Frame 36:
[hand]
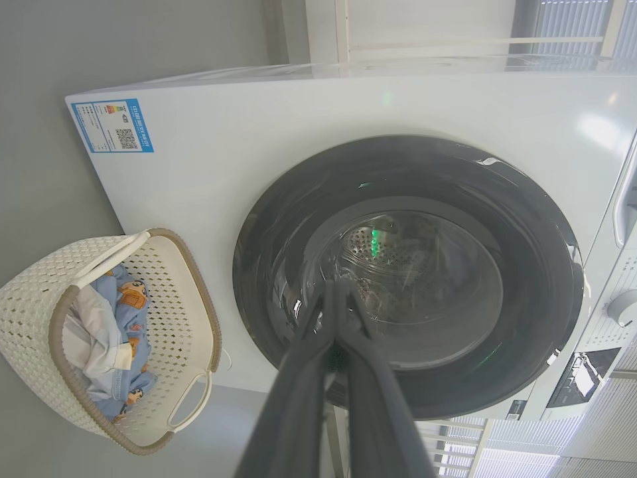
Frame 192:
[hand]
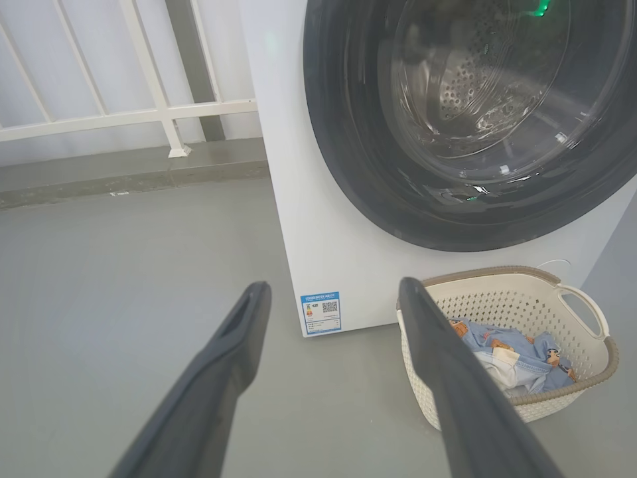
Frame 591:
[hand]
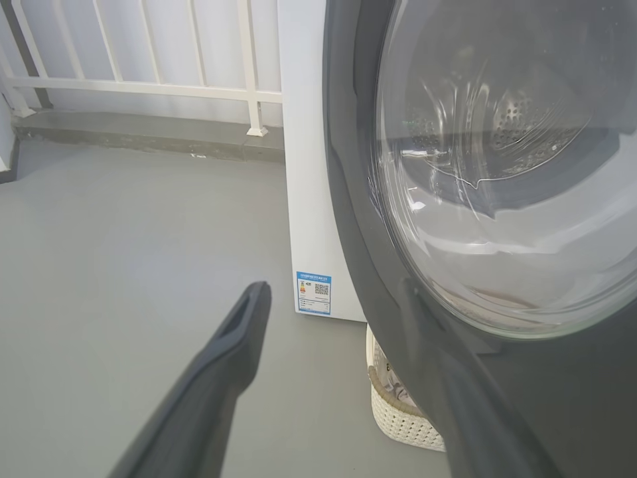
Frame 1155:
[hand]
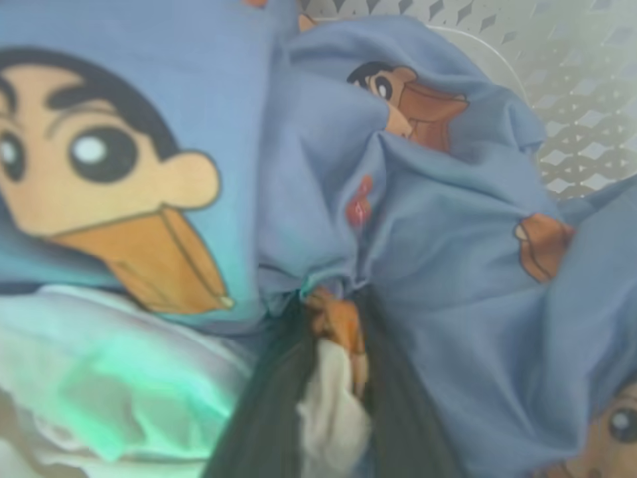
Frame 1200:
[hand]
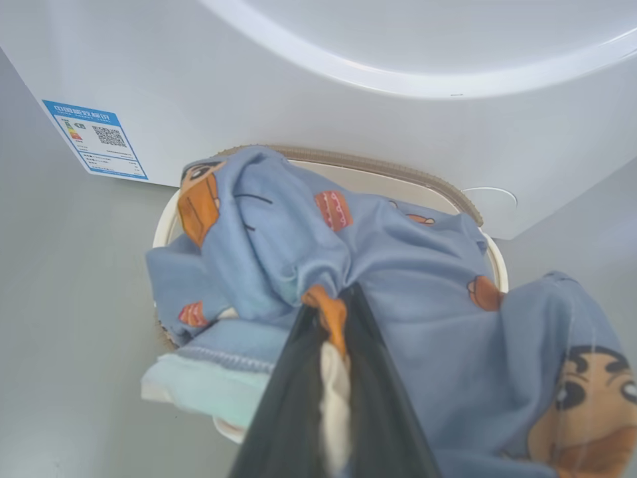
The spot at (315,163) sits 33.2 centimetres from the camera.
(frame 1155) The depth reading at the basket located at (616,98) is 14.4 centimetres.
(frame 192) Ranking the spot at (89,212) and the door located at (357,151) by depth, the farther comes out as the spot at (89,212).
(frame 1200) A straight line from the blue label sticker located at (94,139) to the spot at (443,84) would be 31.5 centimetres long.
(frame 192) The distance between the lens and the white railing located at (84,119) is 106.7 centimetres.
